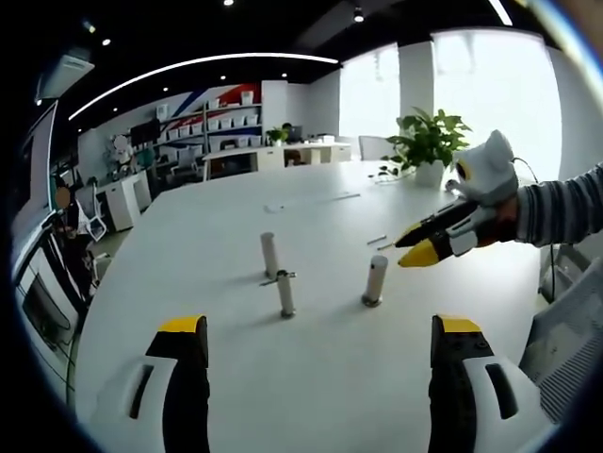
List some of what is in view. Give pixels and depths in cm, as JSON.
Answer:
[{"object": "pins", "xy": [285, 295], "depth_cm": 20.3}]

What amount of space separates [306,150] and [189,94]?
3.716m

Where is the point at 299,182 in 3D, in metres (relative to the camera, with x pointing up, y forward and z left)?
(0.188, 0.769, 0.058)

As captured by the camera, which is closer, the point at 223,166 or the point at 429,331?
the point at 429,331

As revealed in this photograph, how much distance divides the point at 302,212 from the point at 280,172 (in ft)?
1.855

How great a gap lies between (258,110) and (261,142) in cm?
89.4

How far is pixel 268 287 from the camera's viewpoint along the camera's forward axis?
10.42 inches

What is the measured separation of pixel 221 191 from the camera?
0.708m

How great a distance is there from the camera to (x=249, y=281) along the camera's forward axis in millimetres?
274

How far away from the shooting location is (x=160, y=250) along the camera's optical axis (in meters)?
0.336

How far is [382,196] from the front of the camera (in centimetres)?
61.0

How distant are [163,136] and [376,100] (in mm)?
4899

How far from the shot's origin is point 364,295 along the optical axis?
9.48 inches

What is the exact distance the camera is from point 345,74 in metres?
3.403

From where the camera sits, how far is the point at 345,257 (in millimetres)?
327

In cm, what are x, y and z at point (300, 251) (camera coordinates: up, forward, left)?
(-3.6, 34.4, 2.4)

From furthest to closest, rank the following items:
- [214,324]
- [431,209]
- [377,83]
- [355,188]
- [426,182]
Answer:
[377,83] → [426,182] → [355,188] → [431,209] → [214,324]

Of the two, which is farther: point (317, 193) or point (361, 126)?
point (361, 126)
